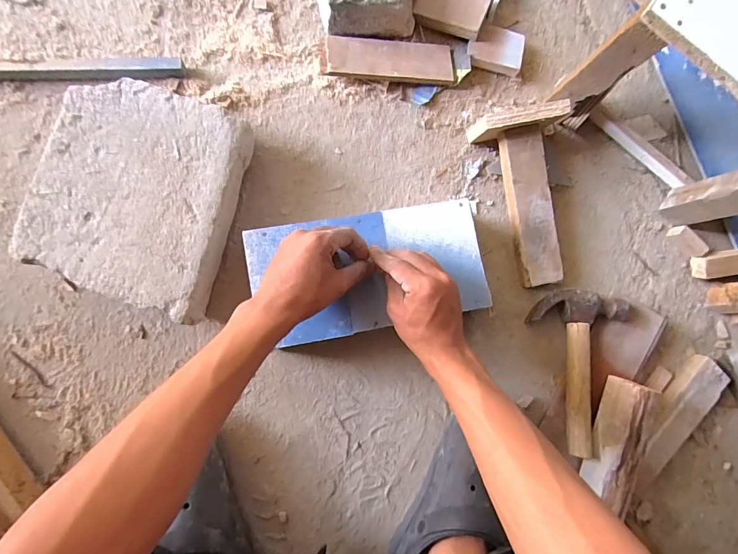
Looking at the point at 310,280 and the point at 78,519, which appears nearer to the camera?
the point at 78,519

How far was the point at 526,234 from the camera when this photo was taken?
523 millimetres

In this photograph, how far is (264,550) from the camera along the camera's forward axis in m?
0.50

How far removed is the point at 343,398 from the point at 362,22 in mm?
498

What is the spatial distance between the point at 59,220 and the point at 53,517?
33.1 centimetres

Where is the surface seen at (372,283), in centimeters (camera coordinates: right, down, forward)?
(0.4, 0.7, 45.4)

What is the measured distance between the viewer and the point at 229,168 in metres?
0.45

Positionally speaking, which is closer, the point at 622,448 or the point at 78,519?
the point at 78,519

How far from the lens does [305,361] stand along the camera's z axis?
52.1cm

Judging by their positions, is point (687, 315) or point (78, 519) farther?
point (687, 315)

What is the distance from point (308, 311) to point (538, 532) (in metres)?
0.25

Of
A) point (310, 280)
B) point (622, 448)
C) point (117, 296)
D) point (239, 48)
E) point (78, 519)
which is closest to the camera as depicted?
point (78, 519)

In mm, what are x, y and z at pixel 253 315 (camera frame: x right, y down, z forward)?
(-102, 34, 345)

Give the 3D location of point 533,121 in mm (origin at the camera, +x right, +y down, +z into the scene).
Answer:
(208, -196, 487)

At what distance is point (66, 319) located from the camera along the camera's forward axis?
493 mm

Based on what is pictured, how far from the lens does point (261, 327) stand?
0.34 m

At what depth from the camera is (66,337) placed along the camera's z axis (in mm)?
492

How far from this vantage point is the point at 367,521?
1.702 ft

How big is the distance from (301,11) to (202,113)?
223mm

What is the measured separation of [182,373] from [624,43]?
0.52 metres

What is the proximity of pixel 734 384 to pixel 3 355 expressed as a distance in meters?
0.98

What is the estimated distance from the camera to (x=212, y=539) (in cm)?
41.9

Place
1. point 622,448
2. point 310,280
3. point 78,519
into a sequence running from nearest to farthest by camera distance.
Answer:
point 78,519, point 310,280, point 622,448
